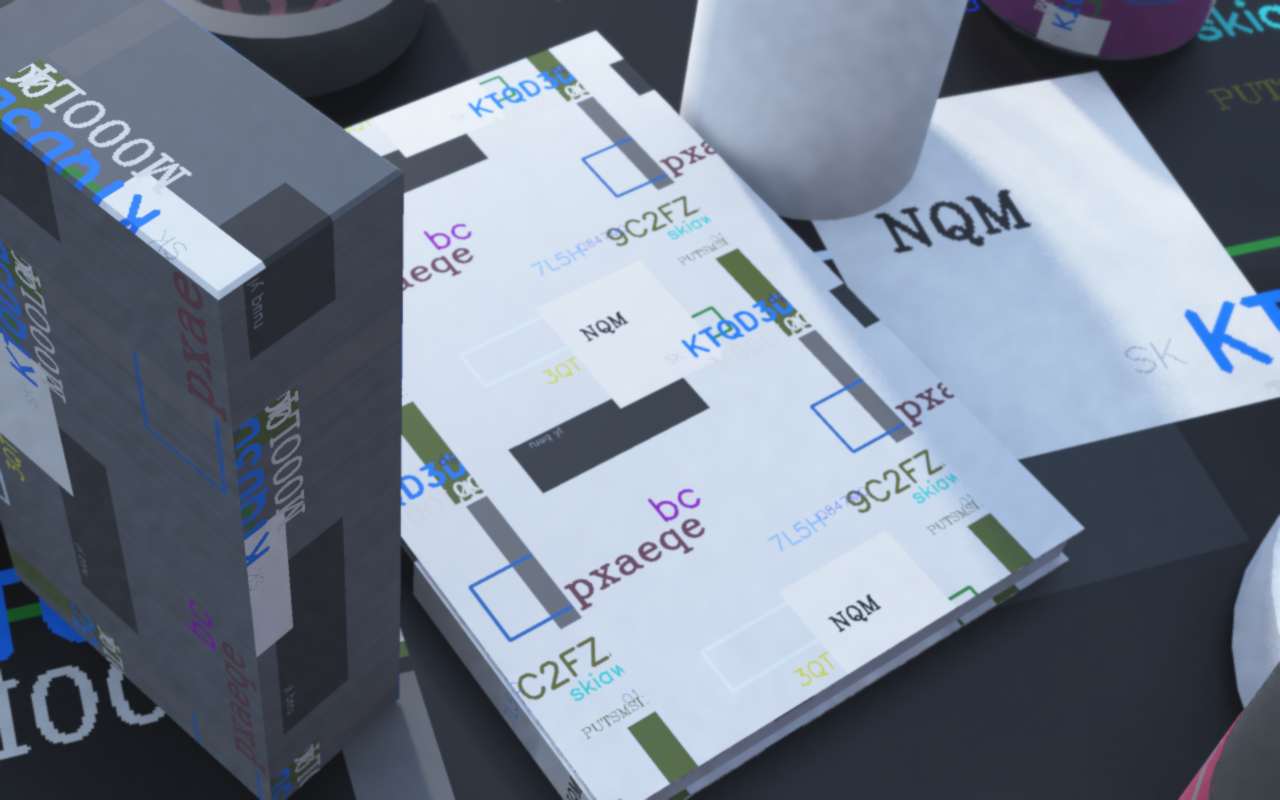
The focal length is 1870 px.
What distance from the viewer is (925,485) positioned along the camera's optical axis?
18.75 inches

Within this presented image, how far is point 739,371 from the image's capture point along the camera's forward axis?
0.493 meters

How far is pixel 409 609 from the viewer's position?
45.5cm

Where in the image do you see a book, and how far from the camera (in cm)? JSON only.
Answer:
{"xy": [665, 440], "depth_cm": 47.6}

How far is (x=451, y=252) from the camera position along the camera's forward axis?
50.9cm

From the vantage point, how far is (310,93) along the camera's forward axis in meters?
0.561

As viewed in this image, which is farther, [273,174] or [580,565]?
[580,565]

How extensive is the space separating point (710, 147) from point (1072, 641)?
17.7 centimetres

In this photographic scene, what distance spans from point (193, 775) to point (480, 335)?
0.448ft

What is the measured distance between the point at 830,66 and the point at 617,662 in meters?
0.176

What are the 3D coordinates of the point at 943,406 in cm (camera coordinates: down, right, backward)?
(0.2, 8.0, -49.3)

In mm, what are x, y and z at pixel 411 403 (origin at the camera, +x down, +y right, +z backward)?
(1, -58, -475)

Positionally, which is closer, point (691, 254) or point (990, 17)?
point (691, 254)

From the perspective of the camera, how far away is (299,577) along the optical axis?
360 millimetres

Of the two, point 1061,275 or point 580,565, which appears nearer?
point 580,565

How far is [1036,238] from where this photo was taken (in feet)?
1.829

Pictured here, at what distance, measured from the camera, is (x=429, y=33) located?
1.922ft

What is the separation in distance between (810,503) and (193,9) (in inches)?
9.26
